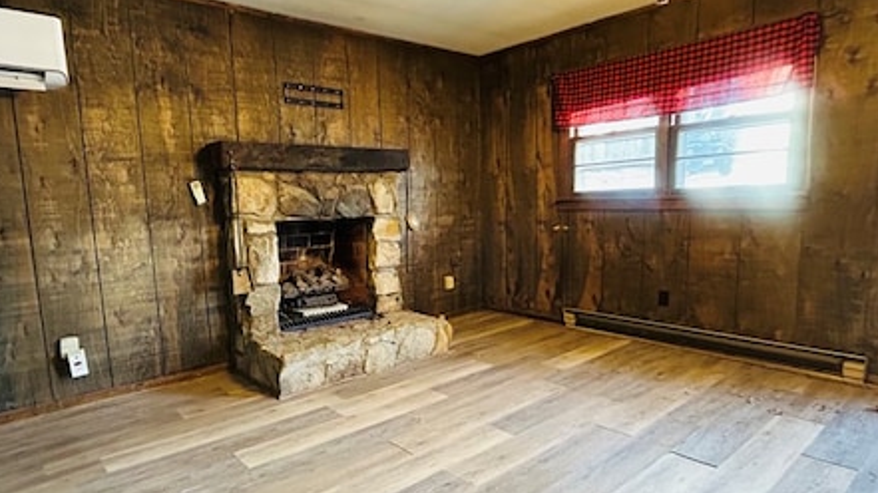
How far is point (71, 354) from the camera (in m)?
2.88
